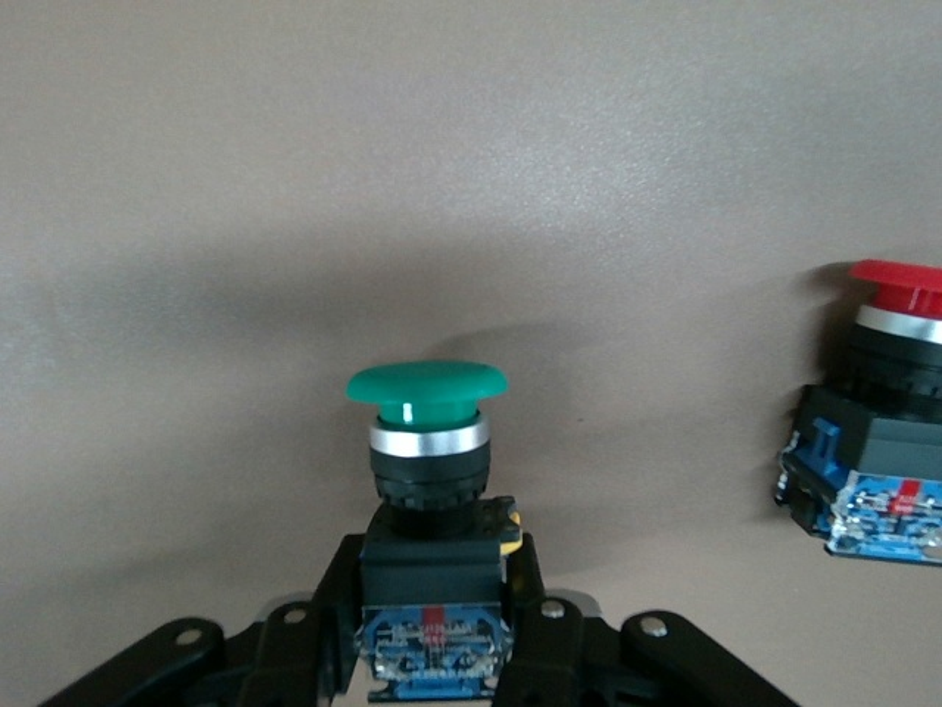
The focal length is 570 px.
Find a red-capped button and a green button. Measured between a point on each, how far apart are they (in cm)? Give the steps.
Red-capped button: pixel (895, 280), depth ≈ 13.7 cm
Green button: pixel (429, 386), depth ≈ 12.8 cm
Gap across the image ≈ 11.5 cm
Depth gap = 13.7 - 12.8 = 0.9 cm
Total distance = sqrt(gap across the image^2 + depth gap^2) = sqrt(11.5^2 + 0.9^2) = 11.5 cm
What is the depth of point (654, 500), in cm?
17.2
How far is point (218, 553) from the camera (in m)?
0.172
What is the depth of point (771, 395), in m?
0.166
